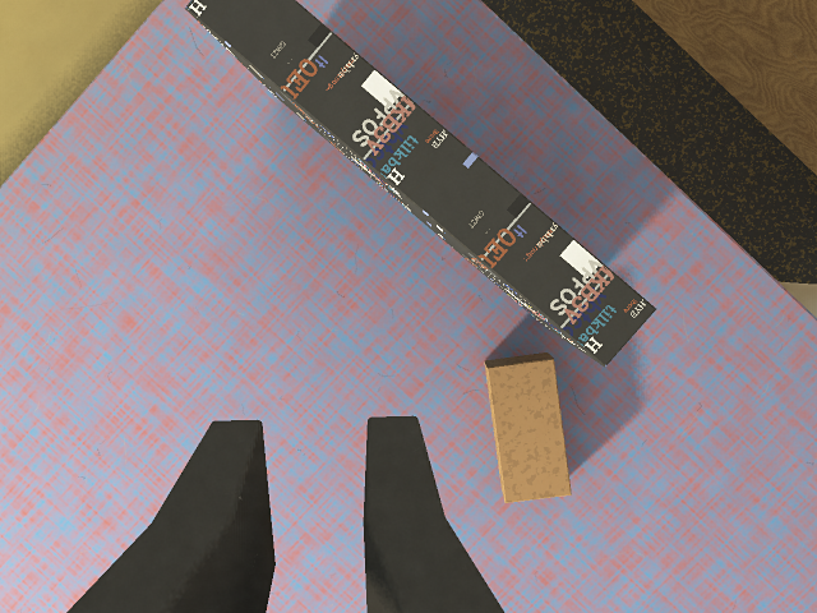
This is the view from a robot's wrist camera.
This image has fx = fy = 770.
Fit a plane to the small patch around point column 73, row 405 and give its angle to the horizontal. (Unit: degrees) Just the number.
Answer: 0
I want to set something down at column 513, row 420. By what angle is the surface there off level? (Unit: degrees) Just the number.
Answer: 0
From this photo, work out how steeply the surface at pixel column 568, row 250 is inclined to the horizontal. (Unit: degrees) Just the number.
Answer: 0
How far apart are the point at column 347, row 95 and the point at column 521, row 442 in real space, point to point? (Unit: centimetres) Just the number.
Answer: 27
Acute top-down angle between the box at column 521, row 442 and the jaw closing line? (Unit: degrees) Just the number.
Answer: 83
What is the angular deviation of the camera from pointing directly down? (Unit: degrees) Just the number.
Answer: 4
